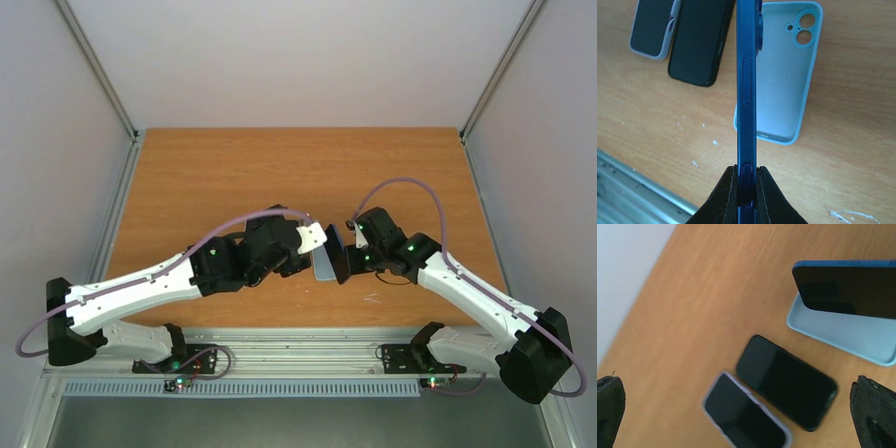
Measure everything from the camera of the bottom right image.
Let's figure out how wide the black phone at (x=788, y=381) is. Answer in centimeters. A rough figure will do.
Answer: 7 cm
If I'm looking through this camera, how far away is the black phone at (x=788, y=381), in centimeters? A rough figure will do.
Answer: 34 cm
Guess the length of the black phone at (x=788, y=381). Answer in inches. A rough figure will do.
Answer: 6 in
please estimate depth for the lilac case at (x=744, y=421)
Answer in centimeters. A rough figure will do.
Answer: 36 cm
